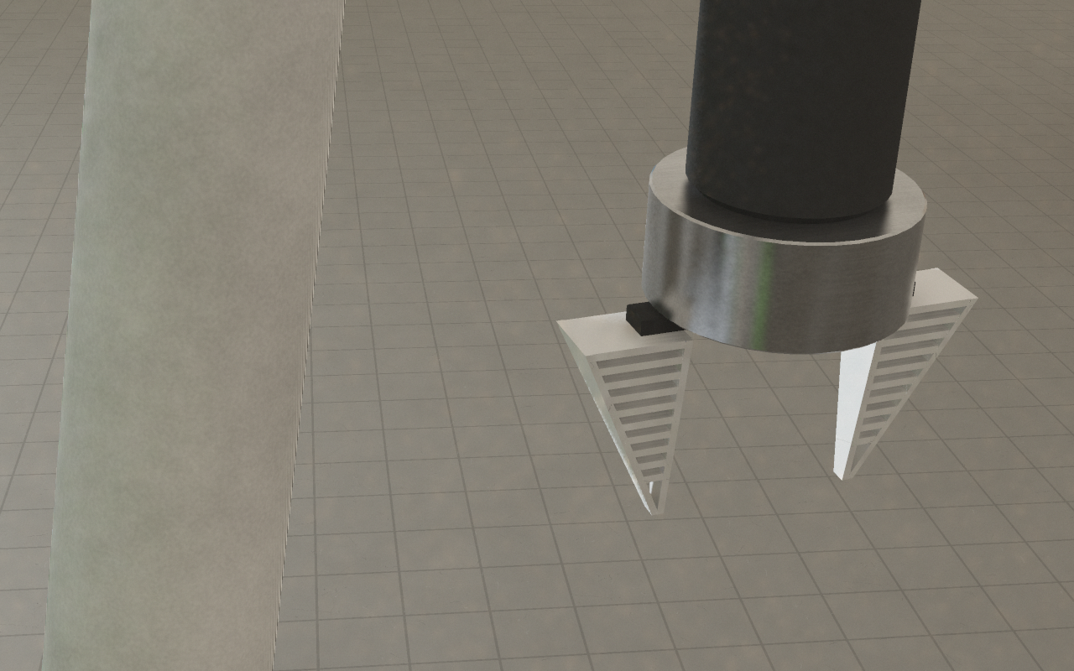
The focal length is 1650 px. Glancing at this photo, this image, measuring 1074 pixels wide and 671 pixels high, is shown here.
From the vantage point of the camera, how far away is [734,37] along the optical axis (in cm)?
46.0

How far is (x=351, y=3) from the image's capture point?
240.2cm

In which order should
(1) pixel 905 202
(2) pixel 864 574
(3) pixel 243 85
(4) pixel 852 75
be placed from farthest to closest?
(2) pixel 864 574
(1) pixel 905 202
(4) pixel 852 75
(3) pixel 243 85

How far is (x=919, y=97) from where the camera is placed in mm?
1960

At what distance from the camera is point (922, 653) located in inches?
33.62

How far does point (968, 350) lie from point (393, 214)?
0.541 meters

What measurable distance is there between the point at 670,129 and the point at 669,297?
132.5cm

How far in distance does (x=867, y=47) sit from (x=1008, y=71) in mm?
1741

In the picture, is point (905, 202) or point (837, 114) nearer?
point (837, 114)

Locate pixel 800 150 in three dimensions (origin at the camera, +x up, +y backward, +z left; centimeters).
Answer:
(5.2, -46.5, -7.4)

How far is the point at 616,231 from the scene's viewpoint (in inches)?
57.97

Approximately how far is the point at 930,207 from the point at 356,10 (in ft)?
3.517

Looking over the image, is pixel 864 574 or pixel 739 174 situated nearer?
pixel 739 174

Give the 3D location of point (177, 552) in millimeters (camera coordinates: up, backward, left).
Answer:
(-40, -305, 66)

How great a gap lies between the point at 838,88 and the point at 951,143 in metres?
1.375

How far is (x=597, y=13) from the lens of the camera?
7.821 ft

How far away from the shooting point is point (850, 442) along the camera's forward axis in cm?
55.5

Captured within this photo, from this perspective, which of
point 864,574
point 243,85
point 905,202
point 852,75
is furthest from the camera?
point 864,574

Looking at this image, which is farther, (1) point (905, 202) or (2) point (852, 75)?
(1) point (905, 202)

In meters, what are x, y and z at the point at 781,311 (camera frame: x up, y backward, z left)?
(0.007, -0.477, -0.071)

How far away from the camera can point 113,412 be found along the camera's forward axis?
0.299 meters

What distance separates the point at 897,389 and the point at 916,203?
80 millimetres

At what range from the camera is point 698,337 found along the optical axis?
124.7 cm
